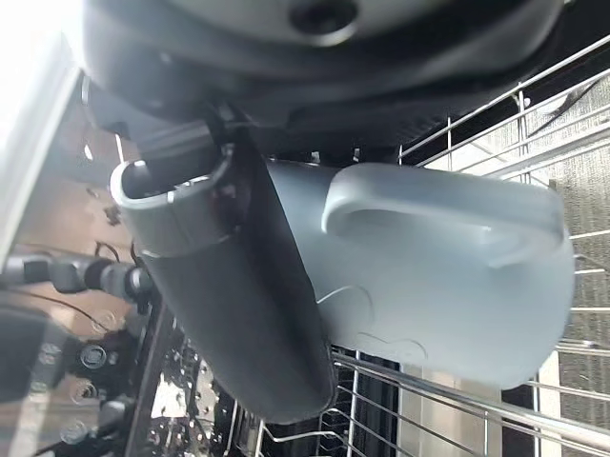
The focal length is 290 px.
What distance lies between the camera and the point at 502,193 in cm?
8.2

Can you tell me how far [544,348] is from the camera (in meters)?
0.11

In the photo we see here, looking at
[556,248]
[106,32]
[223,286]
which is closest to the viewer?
[106,32]

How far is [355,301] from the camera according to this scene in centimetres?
9.8

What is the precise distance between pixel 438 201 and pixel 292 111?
51 mm

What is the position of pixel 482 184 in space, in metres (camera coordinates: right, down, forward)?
(0.053, -0.015, 0.085)

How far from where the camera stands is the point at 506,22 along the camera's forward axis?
4.3cm

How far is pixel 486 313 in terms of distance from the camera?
4.16 inches

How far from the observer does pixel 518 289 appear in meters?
0.10

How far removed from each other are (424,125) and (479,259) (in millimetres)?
55

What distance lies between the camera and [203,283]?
6.6 centimetres

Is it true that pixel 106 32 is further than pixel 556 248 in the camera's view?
No

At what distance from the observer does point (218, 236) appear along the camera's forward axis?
0.201ft

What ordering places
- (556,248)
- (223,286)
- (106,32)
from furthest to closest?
(556,248), (223,286), (106,32)

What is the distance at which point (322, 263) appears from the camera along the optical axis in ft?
0.30

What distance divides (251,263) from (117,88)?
0.135 feet

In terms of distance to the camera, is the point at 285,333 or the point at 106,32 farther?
the point at 285,333

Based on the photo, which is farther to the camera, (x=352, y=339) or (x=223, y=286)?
(x=352, y=339)

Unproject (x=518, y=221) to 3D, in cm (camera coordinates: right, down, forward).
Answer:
(6.1, -0.4, 8.1)

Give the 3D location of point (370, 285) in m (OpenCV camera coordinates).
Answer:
(0.022, 0.016, 0.097)

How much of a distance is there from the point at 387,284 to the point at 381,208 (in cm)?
3.0

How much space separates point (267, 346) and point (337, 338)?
0.04m

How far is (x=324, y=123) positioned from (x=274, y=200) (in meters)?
0.02
